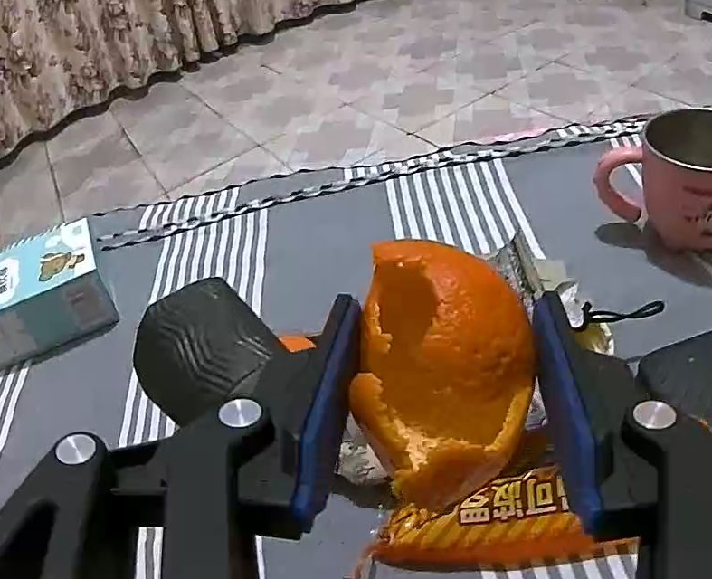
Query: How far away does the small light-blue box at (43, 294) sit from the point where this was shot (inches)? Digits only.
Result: 12.8
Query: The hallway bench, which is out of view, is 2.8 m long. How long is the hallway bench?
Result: 2.8 m
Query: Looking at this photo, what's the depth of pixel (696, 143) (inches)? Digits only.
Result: 11.4
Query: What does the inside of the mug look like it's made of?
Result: The inside of the mug appears to be metal, probably stainless steel.
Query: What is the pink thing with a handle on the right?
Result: A pink mug
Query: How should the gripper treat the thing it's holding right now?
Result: Hold it with a light, steady squeeze, since the torn peel is soft and could easily rip or get crushed.
